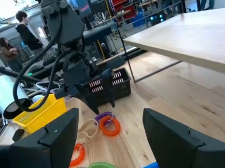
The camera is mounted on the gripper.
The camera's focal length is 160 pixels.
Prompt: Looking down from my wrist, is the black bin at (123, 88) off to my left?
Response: No.

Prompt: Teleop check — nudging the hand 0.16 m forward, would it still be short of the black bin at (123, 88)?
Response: Yes.

